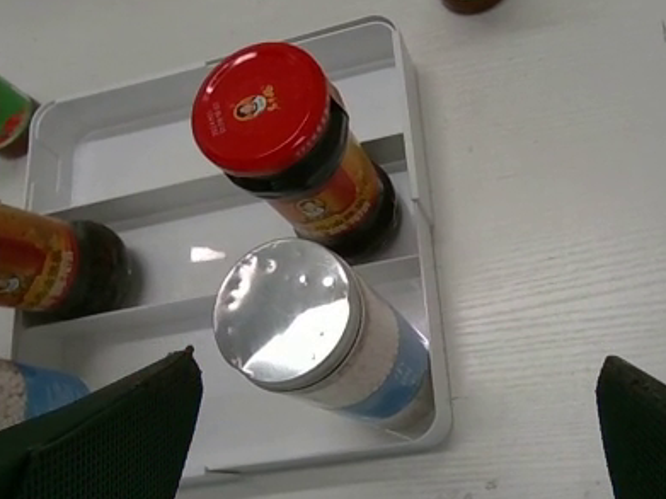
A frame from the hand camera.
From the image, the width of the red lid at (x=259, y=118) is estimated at 6 cm.
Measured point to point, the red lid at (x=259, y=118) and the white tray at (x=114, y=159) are 25 cm apart.
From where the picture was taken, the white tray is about 48 cm away.
